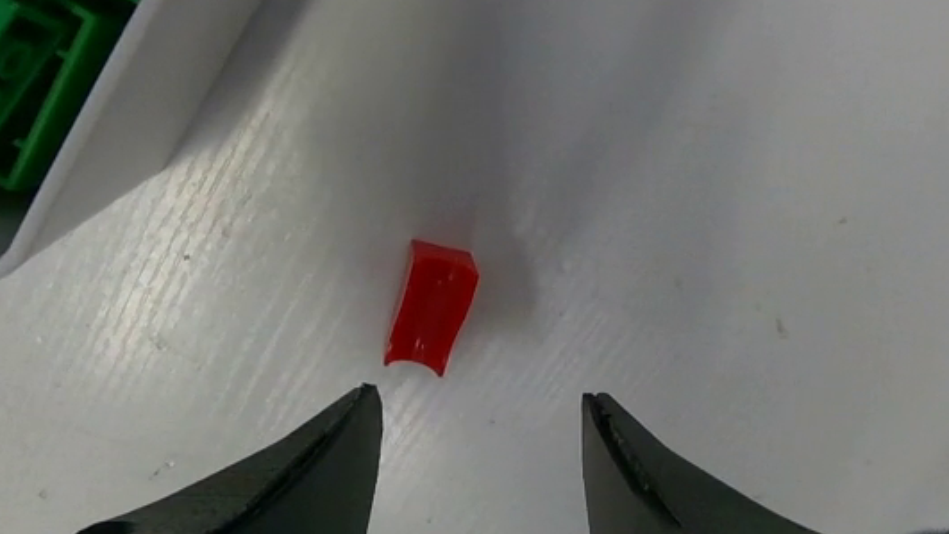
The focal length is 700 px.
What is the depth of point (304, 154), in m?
0.165
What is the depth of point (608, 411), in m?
0.129
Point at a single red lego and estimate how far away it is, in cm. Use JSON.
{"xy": [431, 306], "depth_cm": 17.0}
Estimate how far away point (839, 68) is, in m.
0.177
